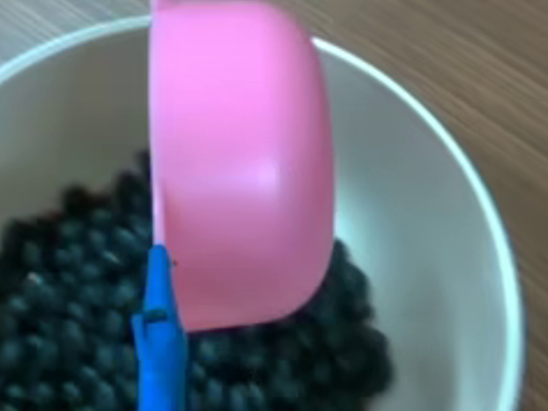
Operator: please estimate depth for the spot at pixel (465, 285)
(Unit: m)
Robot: roughly 0.20 metres
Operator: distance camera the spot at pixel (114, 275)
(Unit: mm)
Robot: roughly 229 millimetres
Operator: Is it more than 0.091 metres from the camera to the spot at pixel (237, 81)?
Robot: yes
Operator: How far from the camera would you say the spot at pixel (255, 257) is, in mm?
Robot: roughly 141 millimetres
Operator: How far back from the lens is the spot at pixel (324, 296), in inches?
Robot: roughly 9 inches
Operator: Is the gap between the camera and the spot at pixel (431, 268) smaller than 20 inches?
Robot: yes
